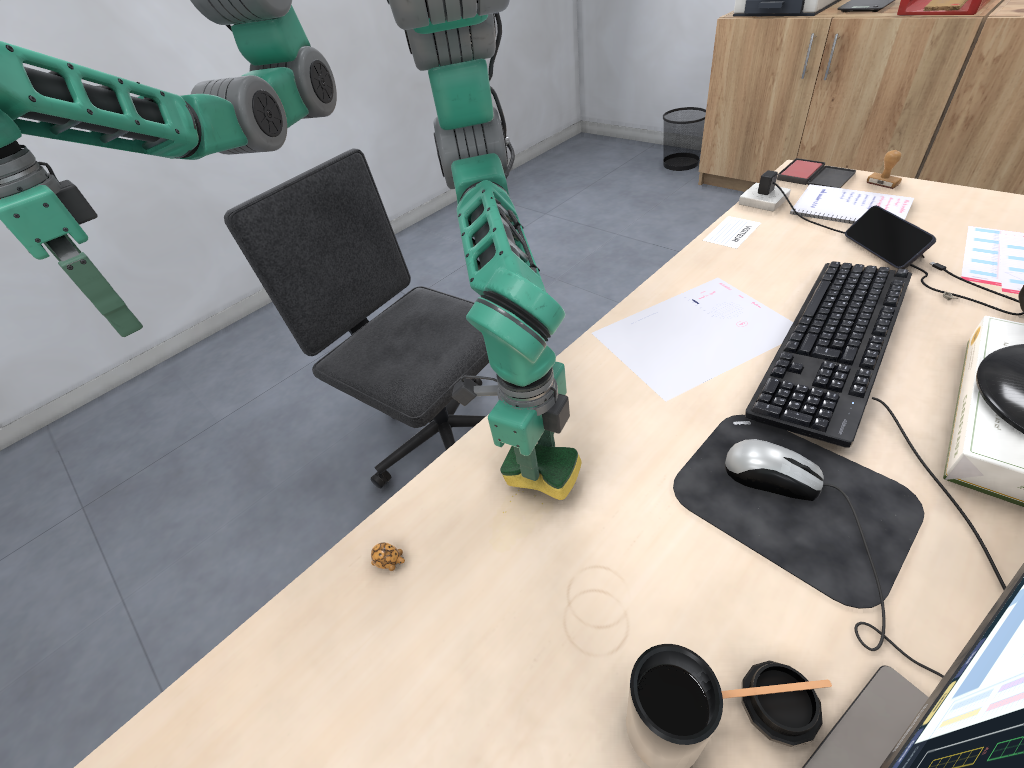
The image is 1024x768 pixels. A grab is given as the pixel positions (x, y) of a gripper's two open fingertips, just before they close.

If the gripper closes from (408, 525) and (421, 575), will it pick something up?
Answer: No

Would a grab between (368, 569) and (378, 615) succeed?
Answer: No

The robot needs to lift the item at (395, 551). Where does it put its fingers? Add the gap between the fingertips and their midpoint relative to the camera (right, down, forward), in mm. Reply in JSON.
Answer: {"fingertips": [[361, 574], [413, 543]], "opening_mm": 71, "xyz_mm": [-159, 224, 640]}

